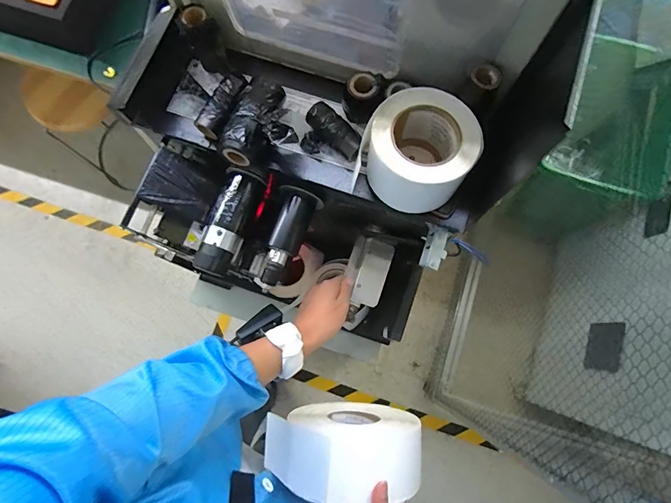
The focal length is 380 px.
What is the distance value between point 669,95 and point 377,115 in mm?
883

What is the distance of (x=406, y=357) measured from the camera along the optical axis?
55.53 inches

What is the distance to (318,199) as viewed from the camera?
0.559m

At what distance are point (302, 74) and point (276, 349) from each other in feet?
1.241

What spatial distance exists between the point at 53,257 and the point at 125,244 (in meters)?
0.338

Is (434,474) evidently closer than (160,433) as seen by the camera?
No

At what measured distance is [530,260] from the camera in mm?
1312

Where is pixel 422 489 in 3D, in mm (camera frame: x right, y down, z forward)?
(321, 870, 1386)

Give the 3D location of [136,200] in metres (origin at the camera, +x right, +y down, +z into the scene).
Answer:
(-0.269, -0.070, 0.528)

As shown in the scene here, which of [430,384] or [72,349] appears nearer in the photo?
[430,384]

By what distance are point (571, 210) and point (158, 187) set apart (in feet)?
3.955

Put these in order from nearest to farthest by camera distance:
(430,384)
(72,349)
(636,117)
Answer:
(636,117) → (430,384) → (72,349)

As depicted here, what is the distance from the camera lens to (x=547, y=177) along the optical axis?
4.034 feet

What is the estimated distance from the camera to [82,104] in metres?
1.169

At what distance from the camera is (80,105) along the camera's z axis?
117.0 centimetres

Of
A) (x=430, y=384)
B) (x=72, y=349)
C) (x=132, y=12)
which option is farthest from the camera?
(x=72, y=349)

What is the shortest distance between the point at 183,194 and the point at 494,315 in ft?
3.965

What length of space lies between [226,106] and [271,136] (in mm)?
104

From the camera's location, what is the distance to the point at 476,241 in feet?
4.595

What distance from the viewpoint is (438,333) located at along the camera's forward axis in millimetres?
1429

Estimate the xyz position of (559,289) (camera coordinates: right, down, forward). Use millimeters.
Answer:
(729, 124, 1220)

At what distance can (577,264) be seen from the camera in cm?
114.8

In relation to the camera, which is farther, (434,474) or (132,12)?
(434,474)
